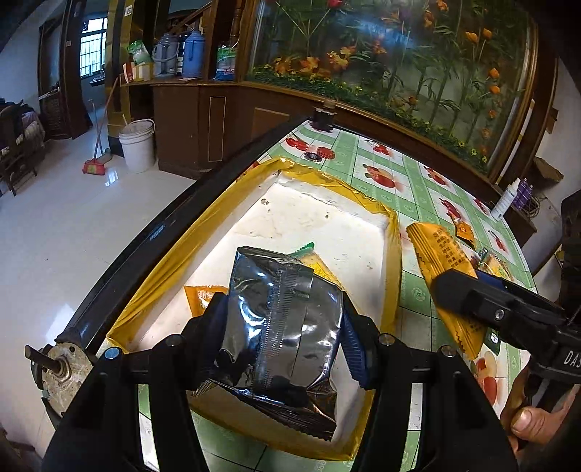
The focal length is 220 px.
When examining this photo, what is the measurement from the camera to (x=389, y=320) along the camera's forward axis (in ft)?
0.549

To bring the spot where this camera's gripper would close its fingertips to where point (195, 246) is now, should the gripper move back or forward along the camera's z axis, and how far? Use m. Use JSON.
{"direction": "forward", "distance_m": 0.061}

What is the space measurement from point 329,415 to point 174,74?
1740mm

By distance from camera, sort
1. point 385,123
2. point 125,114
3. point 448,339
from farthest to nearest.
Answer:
point 125,114 > point 385,123 > point 448,339

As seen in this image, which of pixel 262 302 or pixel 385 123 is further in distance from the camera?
pixel 385 123

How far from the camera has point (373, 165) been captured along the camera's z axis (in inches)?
18.31

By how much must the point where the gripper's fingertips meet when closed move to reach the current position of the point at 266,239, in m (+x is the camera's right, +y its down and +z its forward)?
(-0.014, -0.033, 0.116)

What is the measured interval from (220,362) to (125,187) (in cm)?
179.3

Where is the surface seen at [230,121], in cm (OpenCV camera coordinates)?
(-32.4, -77.1, 131.3)

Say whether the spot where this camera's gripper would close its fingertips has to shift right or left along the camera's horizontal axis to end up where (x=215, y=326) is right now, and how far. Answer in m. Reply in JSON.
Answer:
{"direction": "left", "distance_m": 0.029}

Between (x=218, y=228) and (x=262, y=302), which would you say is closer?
(x=262, y=302)

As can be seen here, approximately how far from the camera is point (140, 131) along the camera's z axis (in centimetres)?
135.6

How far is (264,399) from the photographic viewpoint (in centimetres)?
7.6

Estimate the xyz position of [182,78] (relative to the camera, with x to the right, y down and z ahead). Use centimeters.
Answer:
(-64.5, -106.7, 110.9)

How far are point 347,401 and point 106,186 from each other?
1960 mm

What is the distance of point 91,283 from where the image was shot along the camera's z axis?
0.852 m

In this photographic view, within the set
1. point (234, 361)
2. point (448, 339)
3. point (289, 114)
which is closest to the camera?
point (234, 361)

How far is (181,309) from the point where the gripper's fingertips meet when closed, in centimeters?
9.7

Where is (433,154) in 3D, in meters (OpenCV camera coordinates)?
(0.915, -0.501, 1.036)

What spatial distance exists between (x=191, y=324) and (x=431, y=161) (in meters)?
1.459

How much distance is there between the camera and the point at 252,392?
7.8cm

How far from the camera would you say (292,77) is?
3.501 ft

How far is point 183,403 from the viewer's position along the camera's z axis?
47 millimetres

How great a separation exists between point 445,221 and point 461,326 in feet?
1.303

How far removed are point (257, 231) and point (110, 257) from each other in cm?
118.1

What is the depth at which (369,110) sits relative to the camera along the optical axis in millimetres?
1078

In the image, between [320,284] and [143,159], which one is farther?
[143,159]
